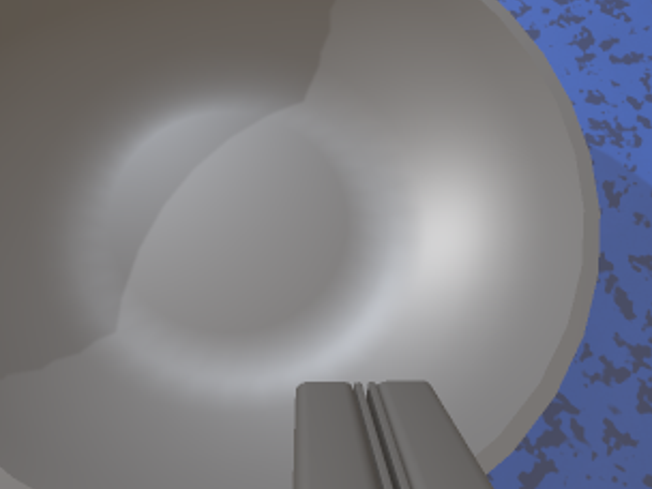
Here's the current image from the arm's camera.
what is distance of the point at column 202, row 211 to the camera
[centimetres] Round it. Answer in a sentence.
Measured from the camera, the point at column 202, row 211 is 15 cm away.

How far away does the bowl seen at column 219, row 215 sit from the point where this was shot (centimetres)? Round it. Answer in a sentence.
Looking through the camera, the bowl seen at column 219, row 215 is about 15 cm away.

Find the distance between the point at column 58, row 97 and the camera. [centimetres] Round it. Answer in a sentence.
Measured from the camera, the point at column 58, row 97 is 15 cm away.

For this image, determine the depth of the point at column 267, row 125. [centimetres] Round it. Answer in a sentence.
The depth at the point at column 267, row 125 is 17 cm.

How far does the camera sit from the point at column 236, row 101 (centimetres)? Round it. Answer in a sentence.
The estimated depth of the point at column 236, row 101 from the camera is 17 cm.

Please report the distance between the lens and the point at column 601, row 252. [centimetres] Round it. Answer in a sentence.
The estimated depth of the point at column 601, row 252 from the camera is 17 cm.

